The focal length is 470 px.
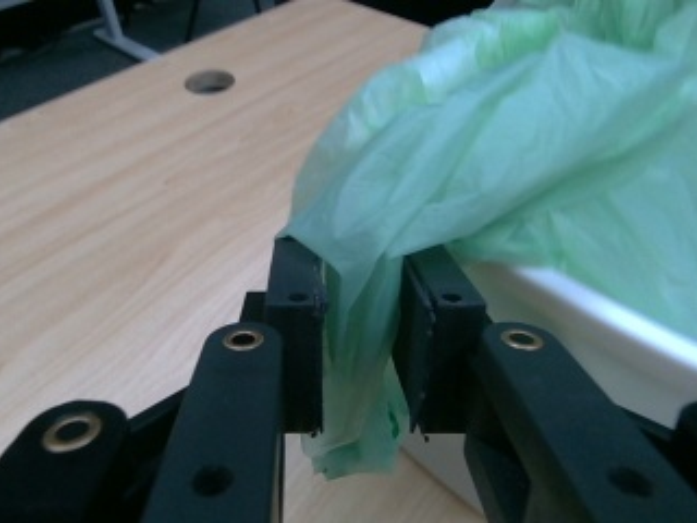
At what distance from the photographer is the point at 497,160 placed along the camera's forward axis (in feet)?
0.32

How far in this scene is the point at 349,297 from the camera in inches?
3.71

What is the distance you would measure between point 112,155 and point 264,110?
139 millimetres

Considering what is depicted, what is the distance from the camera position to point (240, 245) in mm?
314

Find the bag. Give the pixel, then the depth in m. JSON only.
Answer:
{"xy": [528, 164], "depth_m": 0.098}

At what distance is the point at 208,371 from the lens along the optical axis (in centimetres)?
6.4

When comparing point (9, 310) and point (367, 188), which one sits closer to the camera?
point (367, 188)

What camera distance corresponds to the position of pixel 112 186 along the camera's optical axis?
0.35m

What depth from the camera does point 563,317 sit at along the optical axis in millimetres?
97

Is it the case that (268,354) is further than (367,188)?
No

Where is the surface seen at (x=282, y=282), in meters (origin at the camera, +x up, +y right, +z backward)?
(-0.004, -0.012, -0.083)

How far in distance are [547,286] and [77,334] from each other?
25.7 cm

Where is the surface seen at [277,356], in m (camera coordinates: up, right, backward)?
(-0.014, -0.010, -0.068)

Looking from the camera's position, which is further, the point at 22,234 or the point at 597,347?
the point at 22,234

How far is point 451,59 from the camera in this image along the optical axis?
115mm

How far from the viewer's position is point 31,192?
13.36 inches

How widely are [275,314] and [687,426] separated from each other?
58mm

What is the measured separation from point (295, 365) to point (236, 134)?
358mm
